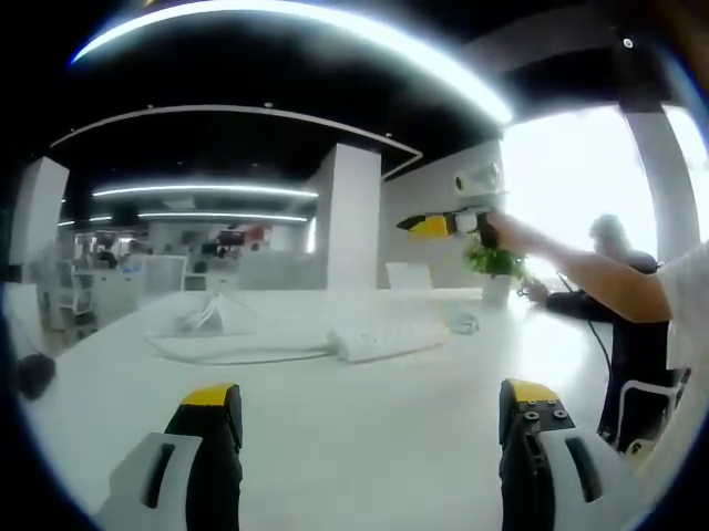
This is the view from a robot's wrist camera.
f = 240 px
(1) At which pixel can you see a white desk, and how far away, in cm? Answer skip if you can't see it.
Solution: (366,443), 13.9 centimeters
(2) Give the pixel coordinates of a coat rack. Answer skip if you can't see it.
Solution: skip
